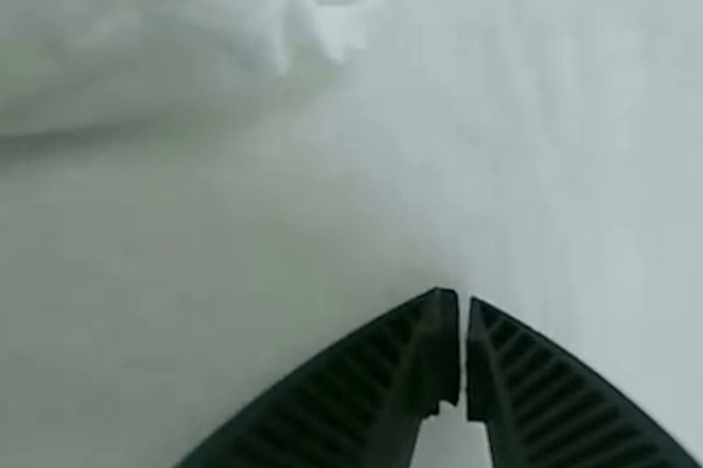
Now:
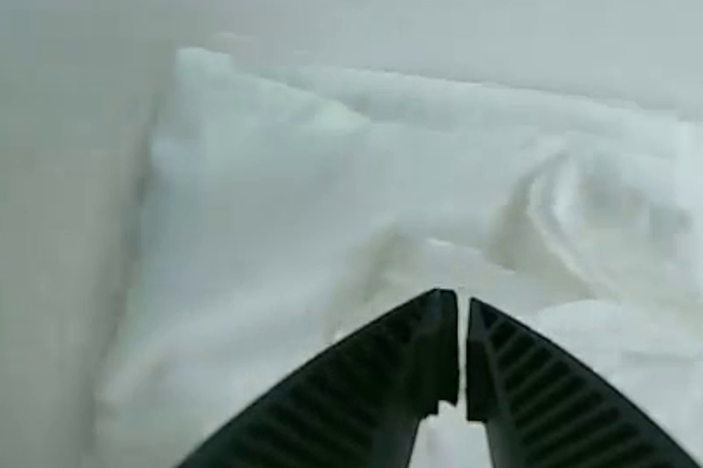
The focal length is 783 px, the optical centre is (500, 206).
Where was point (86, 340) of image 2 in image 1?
out of view
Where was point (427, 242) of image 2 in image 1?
out of view
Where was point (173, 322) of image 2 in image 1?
out of view
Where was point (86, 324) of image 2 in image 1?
out of view
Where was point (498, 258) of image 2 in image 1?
out of view
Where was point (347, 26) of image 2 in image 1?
out of view
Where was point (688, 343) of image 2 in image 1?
out of view
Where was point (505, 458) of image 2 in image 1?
on the gripper
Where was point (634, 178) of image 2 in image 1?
out of view
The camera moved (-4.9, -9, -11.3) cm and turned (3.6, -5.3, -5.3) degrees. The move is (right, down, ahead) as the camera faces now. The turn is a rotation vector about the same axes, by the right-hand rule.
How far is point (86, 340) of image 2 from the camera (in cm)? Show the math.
Match in image 1: out of view, so can't triangulate
Depth ≈ 23.9 cm
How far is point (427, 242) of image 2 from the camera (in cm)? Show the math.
Match in image 1: out of view, so can't triangulate
Depth ≈ 23.6 cm
